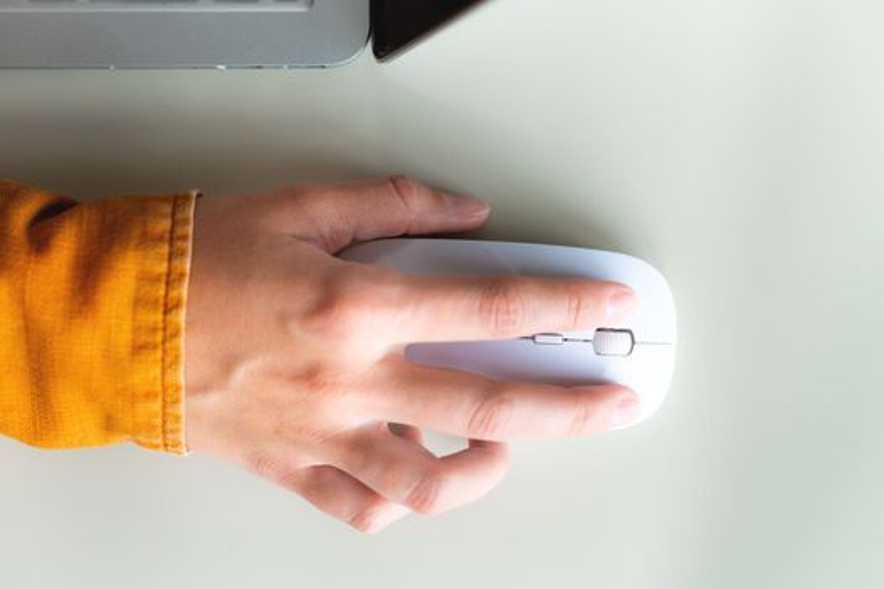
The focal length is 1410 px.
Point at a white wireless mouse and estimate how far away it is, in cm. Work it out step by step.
Pixel: (547, 350)
Edges: (345, 253), (674, 354)
Size in the image = sqrt((674 - 345)^2 + (354 - 253)^2) = 344 px
True size ≈ 10.5 cm
Depth = focal length * true size / size in the image = 1410 * 10.5 / 344 = 43.0 cm
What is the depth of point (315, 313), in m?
0.411
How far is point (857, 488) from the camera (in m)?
0.448
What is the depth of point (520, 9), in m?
0.442
